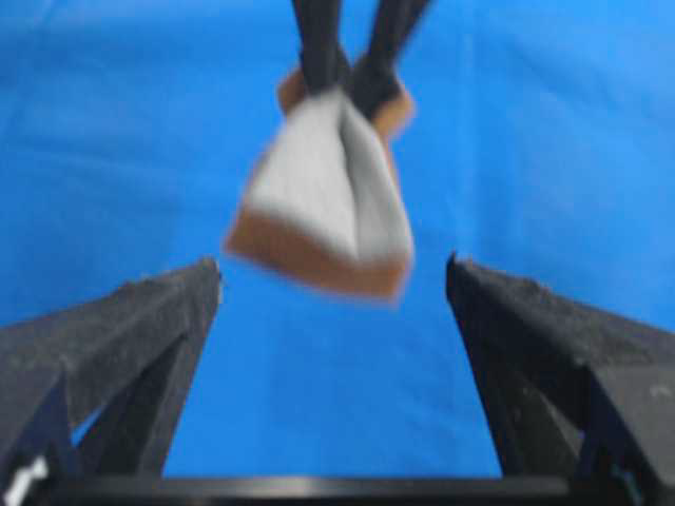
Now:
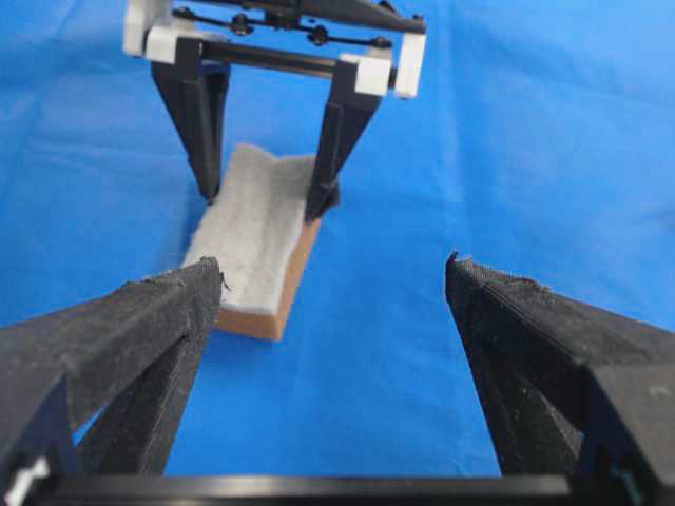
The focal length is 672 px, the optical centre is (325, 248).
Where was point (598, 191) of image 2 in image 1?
[620, 225]
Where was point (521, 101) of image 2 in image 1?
[542, 119]
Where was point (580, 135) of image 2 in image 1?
[604, 160]
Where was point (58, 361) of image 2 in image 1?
on the gripper
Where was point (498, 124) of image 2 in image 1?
[517, 145]
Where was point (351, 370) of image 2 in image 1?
[351, 423]
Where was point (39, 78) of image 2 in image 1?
[23, 75]
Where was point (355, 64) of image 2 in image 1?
moved
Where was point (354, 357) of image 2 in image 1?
[355, 408]
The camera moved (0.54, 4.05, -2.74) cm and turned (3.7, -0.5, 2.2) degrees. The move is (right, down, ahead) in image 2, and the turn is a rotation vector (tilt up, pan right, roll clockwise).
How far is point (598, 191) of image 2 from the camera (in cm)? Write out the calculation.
In image 1: (620, 225)
Lens distortion: small
With the camera's turn undone = (620, 225) rotated by (-3.7, 0.5, -2.2) degrees = (627, 257)
Parallax in y = 257 − 191 = 66 px
Pixels from centre = 257 − 248 = 9 px
Depth = (focal length × move down − pixels from centre × move ahead) ÷ parallax = (672 × 4.05 − 9 × (-2.74)) ÷ 66 = (2721.6 − (-24.66)) ÷ 66 = 2746.26 ÷ 66 = 41.6 cm
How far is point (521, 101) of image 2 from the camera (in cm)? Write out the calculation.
In image 1: (542, 119)
Lens distortion: small
With the camera's turn undone = (542, 119) rotated by (-3.7, 0.5, -2.2) degrees = (542, 155)
Parallax in y = 155 − 101 = 54 px
Pixels from centre = 155 − 248 = -93 px
Depth = (focal length × move down − pixels from centre × move ahead) ÷ parallax = (672 × 4.05 − (-93) × (-2.74)) ÷ 54 = (2721.6 − 254.82) ÷ 54 = 2466.78 ÷ 54 = 45.7 cm
